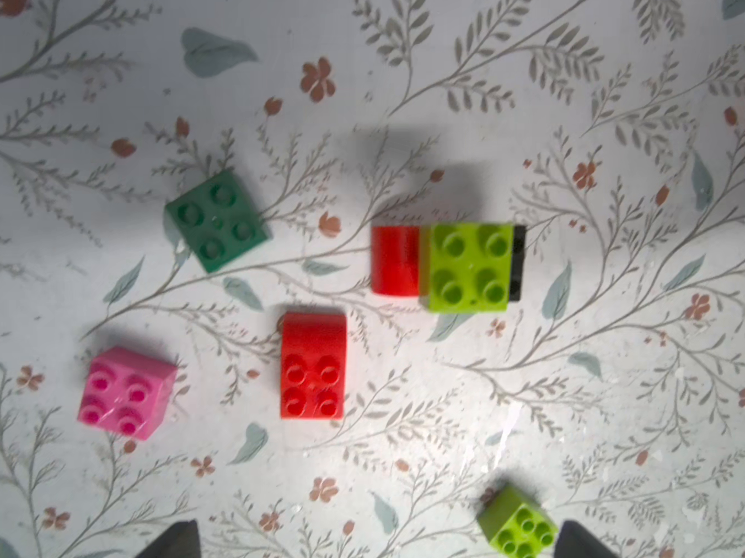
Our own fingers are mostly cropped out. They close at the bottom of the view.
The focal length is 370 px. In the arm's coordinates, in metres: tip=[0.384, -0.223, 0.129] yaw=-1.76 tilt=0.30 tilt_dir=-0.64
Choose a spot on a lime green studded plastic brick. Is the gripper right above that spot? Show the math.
Lime green studded plastic brick: at (518, 529)
Spot straight below the gripper: (347, 399)
Error right in the image ~ 0.099 m
Error up in the image ~ -0.081 m
Image right, in the arm's axes = (cos(yaw), sin(yaw)) = (cos(-1.76), sin(-1.76)) = (-0.188, -0.982)
Image up, in the arm's axes = (-sin(yaw), cos(yaw)) = (0.982, -0.188)
Move = error right * image right + error up * image up = 0.099 * (-0.188, -0.982) + (-0.081) * (0.982, -0.188) = (-0.098, -0.082) m
New position = tip + move = (0.384, -0.223) + (-0.098, -0.082) = (0.286, -0.305) m
Length of the move = sqrt((-0.098)**2 + (-0.082)**2) = 0.128 m
Lined up (within 0.02 m)? 0.128 >= 0.02, so no
